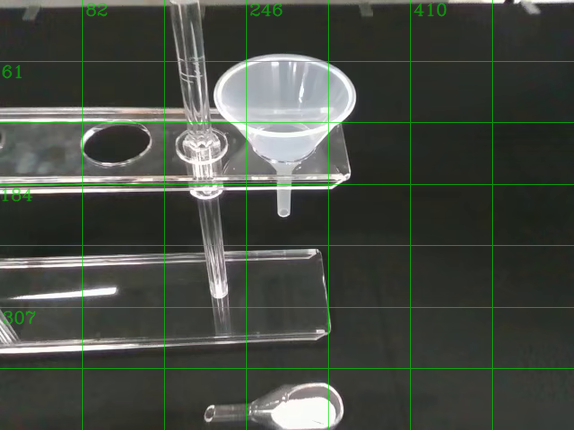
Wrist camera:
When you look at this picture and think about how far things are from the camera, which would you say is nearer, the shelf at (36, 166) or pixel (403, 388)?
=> the shelf at (36, 166)
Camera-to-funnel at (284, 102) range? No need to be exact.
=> roughly 382 millimetres
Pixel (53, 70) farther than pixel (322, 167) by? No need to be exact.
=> roughly 381 millimetres
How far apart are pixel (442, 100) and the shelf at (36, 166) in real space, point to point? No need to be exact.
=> roughly 545 millimetres
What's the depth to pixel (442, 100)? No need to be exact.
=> roughly 736 millimetres
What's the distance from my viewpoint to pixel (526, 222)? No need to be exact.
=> roughly 588 millimetres
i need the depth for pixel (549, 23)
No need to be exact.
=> roughly 893 millimetres
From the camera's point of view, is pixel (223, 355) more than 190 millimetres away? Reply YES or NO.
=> YES
